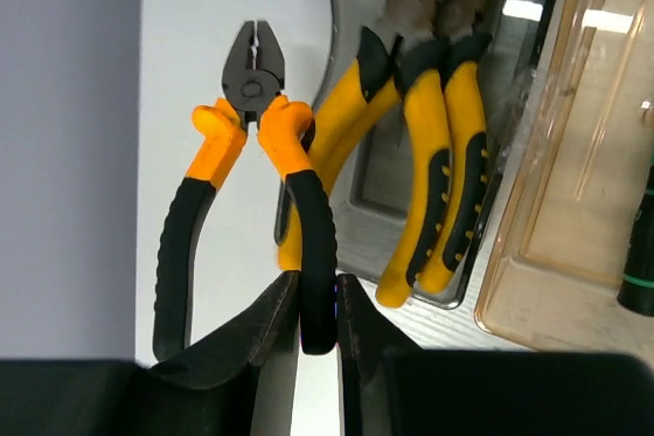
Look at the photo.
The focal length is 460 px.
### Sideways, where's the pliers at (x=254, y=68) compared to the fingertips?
20 mm to the left

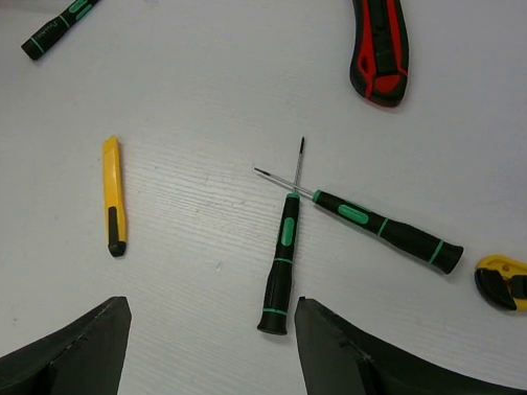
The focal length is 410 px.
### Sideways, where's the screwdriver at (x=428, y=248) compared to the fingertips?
132 mm to the right

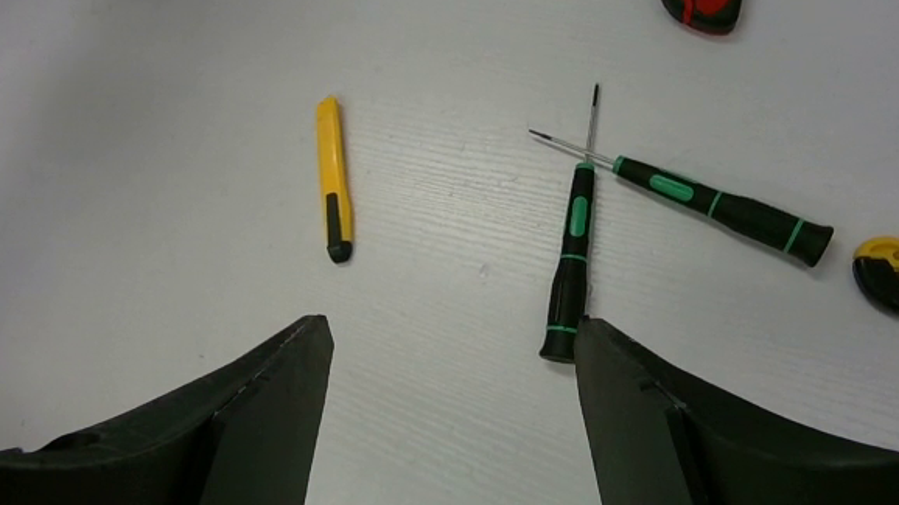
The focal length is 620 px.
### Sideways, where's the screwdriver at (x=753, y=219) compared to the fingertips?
131 mm to the right

